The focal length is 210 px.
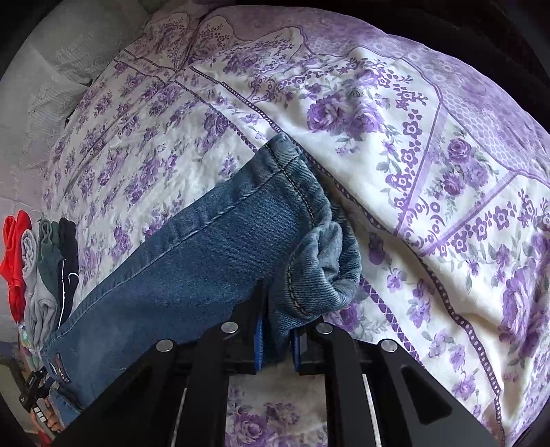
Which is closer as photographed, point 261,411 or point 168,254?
point 261,411

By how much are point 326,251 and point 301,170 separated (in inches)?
2.11

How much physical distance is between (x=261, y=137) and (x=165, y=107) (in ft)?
0.75

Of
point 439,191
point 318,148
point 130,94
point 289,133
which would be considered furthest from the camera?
point 130,94

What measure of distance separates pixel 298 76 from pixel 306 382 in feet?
0.80

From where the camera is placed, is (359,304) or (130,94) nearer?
(359,304)

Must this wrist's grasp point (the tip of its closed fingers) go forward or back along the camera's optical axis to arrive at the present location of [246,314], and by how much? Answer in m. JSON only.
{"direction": "back", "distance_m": 0.043}

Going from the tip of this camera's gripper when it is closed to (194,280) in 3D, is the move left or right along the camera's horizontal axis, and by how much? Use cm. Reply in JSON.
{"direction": "left", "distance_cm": 5.7}

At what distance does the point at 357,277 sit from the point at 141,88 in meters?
0.51

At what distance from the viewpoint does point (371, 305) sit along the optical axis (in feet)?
0.30

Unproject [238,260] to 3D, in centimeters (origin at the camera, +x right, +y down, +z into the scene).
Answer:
(-2.3, 1.7, 12.8)

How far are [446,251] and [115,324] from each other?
0.27 metres

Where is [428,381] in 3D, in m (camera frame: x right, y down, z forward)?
(0.051, 0.050, 0.044)

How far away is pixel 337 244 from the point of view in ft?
0.33

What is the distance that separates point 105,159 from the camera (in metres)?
0.30

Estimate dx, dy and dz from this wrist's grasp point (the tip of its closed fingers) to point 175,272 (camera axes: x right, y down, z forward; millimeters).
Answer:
(-76, -7, 14)

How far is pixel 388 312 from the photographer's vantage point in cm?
8.8

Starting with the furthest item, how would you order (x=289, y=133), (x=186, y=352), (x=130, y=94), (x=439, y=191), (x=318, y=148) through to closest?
(x=130, y=94) → (x=289, y=133) → (x=318, y=148) → (x=439, y=191) → (x=186, y=352)

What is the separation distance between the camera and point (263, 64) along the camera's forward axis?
0.21 metres

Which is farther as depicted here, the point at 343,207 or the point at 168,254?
the point at 168,254

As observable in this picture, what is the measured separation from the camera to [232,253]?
0.13 m

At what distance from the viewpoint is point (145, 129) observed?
0.28 meters

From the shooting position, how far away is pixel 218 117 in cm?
20.4

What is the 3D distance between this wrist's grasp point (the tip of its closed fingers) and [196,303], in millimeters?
55

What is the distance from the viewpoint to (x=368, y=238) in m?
0.10

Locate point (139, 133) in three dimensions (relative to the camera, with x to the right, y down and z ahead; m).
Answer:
(-0.232, -0.169, 0.277)

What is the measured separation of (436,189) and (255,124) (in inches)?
6.35
